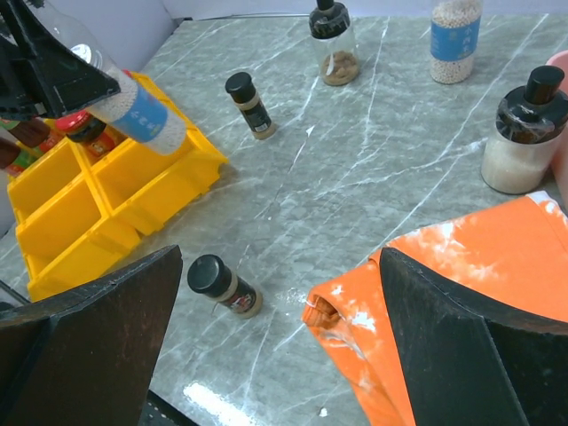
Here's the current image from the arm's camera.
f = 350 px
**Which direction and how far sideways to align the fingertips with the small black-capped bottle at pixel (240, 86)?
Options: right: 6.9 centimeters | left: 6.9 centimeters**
left: 6.9 centimeters

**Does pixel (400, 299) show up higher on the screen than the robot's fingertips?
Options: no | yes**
no

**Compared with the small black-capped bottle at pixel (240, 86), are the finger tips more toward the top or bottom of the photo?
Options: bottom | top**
bottom

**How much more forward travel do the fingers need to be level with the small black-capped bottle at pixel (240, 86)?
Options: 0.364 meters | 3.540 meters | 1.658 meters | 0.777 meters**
0.364 meters

